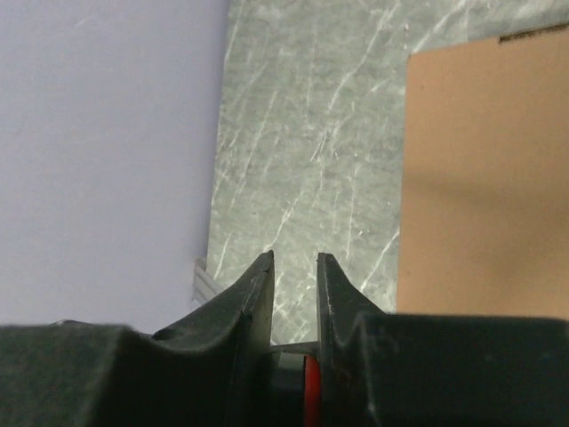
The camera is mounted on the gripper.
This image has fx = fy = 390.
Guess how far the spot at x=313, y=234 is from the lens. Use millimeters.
431

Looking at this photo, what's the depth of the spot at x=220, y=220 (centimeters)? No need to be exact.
60

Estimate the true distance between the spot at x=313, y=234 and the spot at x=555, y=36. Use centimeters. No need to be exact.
29

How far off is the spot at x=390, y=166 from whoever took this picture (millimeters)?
338

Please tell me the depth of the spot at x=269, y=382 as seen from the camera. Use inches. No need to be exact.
4

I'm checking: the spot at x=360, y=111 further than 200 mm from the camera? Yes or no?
Yes.

